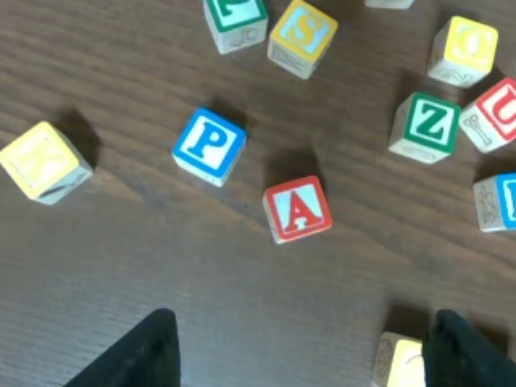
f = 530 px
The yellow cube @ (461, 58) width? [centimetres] 3.7 cm
